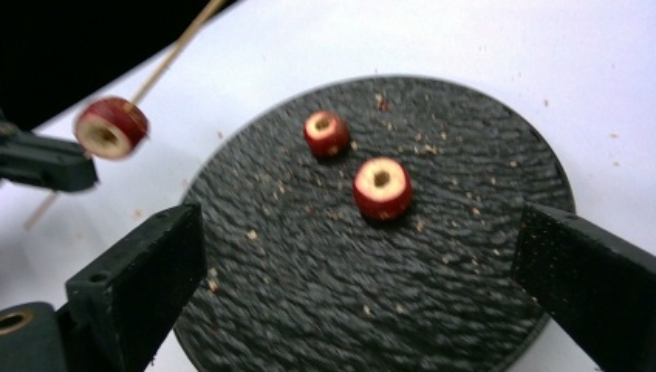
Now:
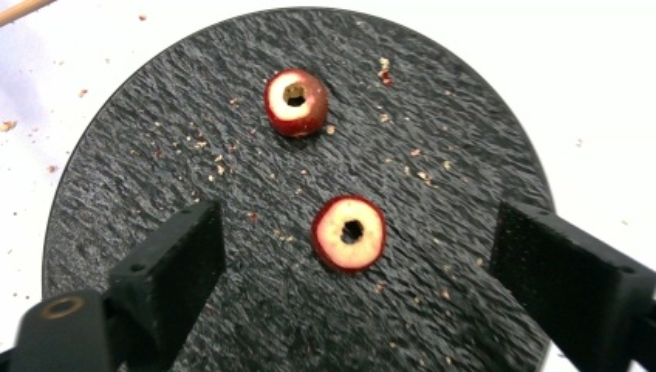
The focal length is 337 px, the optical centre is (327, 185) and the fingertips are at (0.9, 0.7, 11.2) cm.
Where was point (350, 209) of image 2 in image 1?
[375, 165]
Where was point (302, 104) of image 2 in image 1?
[328, 126]
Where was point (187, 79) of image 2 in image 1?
[251, 150]
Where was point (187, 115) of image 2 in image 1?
[252, 170]
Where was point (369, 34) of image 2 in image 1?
[364, 89]
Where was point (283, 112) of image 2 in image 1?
[317, 134]
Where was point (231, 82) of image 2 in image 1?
[281, 145]
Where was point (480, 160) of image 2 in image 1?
[468, 125]
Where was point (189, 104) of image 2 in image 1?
[253, 164]
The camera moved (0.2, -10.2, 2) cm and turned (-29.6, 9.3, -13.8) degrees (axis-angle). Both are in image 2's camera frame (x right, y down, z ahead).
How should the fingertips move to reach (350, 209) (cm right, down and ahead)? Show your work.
In image 1: (375, 165)
Lens distortion: small
Corrected for the turn = (375, 165) rotated by (29.6, -9.3, 13.8) degrees = (350, -22)
Disparity in y = -22 - 209 = -231 px
Pixels from centre = -22 - 185 = -207 px
Depth = (focal length · move down - pixels from centre · move ahead) / disparity = (337 · (-10.2) - (-207) · 2) / (-231) = (-3437.4 - (-414)) / (-231) = -3023.4 / (-231) = 13.1 cm
Right of the camera = (x - centre x) · depth / focal length = (350 - 327) · 13.1 / 337 = 0.9 cm
Down from the camera = (y - centre y) · depth / focal length = (209 - 185) · 13.1 / 337 = 0.9 cm
From the fingertips = (right, down, depth) - fingertips = (0.9, 0.9, 13.1) - (0.9, 0.7, 11.2) = (0.0, 0.2, 1.9) cm
Between the fingers? no
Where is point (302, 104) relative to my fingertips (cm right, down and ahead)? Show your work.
In image 1: (328, 126)
Lens distortion: small
Corrected for the turn = (328, 126) rotated by (29.6, -9.3, 13.8) degrees = (308, -98)
Disparity in y = -98 - 104 = -202 px
Pixels from centre = -98 - 185 = -283 px
Depth = (focal length · move down - pixels from centre · move ahead) / disparity = (337 · (-10.2) - (-283) · 2) / (-202) = (-3437.4 - (-566)) / (-202) = -2871.4 / (-202) = 14.2 cm
Right of the camera = (x - centre x) · depth / focal length = (302 - 327) · 14.2 / 337 = -1.1 cm
Down from the camera = (y - centre y) · depth / focal length = (104 - 185) · 14.2 / 337 = -3.4 cm
From the fingertips = (right, down, depth) - fingertips = (-1.1, -3.4, 14.2) - (0.9, 0.7, 11.2) = (-2.0, -4.1, 3.0) cm
Between the fingers? no
